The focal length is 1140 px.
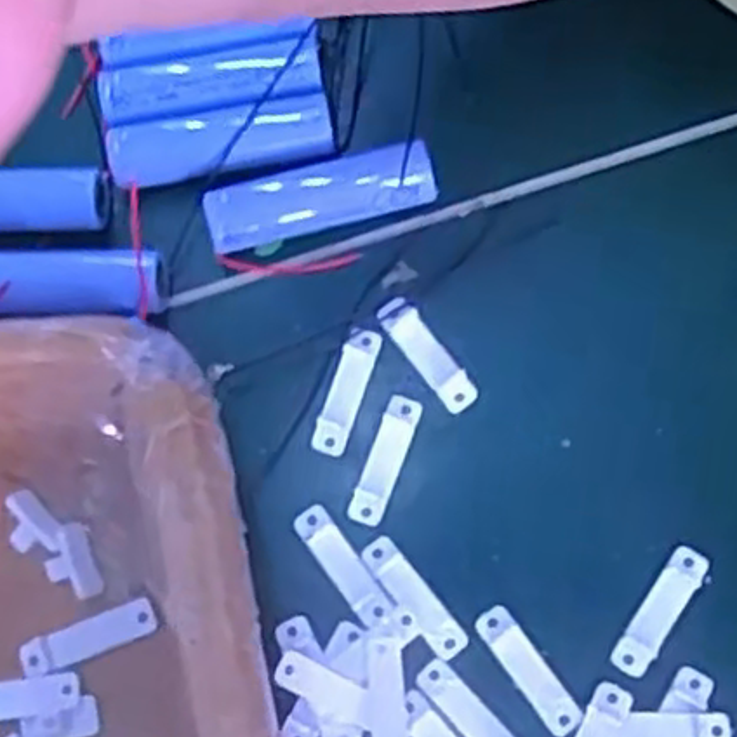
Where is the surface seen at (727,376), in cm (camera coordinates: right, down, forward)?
(10.2, 0.2, 32.6)

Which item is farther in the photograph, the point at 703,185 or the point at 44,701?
the point at 703,185

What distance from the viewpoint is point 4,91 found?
5.78 inches

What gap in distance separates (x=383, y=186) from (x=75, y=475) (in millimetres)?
119

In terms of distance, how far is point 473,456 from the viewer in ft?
1.056

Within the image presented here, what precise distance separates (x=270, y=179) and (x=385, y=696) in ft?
0.491

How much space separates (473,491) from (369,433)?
33 mm

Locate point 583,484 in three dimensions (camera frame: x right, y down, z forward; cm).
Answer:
(6.0, 3.2, 32.0)

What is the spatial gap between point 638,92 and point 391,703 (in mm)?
193

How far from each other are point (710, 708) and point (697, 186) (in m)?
0.149

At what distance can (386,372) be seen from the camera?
328 mm

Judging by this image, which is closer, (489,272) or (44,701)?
(44,701)

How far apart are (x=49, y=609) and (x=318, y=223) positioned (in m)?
0.131

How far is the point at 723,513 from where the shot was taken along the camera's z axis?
31.5 centimetres

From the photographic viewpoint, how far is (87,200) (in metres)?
0.333

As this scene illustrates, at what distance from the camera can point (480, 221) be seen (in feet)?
1.112

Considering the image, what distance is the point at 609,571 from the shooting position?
12.31 inches

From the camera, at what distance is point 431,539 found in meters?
0.316

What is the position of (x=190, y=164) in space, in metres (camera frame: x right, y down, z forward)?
(-0.053, -0.060, 0.337)

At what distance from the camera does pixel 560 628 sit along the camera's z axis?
309 mm
